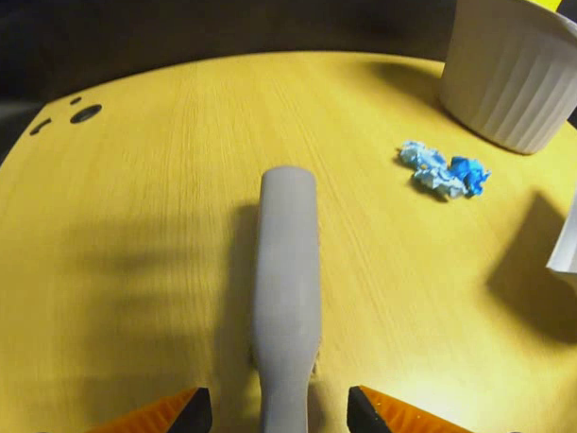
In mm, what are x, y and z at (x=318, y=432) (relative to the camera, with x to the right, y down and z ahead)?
(19, 138, 130)

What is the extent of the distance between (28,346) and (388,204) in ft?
1.063

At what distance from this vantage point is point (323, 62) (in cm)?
43.7

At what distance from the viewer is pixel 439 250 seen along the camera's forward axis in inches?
8.48

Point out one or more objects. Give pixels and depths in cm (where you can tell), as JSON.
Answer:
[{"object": "bench", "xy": [100, 291], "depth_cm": 18.4}, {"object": "broom", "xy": [286, 291]}, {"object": "white garbage bin", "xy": [517, 68]}, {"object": "crumpled blue trash", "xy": [444, 172], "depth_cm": 25.9}]

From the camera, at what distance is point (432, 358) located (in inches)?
6.27

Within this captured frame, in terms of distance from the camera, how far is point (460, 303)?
0.185 m

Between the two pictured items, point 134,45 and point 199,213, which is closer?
point 199,213

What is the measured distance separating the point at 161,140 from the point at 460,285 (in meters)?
0.322

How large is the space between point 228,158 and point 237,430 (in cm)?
25.0

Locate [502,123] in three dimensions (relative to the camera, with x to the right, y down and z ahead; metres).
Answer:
(0.267, -0.145, 0.294)

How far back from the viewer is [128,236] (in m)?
0.216

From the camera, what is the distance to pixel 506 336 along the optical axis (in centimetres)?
16.7

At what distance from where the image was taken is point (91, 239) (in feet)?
0.700

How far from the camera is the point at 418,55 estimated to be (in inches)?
18.67

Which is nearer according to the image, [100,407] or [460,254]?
[100,407]

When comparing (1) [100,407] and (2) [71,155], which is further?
(2) [71,155]

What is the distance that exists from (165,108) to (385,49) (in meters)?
0.399
